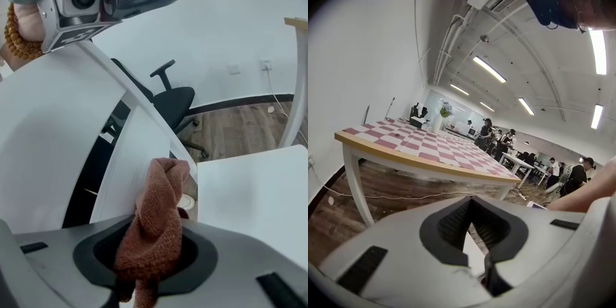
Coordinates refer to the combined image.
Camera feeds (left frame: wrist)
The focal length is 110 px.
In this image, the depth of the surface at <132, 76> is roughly 898mm.
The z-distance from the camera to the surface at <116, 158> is 116mm.
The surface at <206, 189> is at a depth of 309mm.
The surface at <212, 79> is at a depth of 759mm.
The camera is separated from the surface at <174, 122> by 575mm.
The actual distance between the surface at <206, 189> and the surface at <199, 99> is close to 959mm.
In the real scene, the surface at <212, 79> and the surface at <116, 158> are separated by 1064mm, point to point.
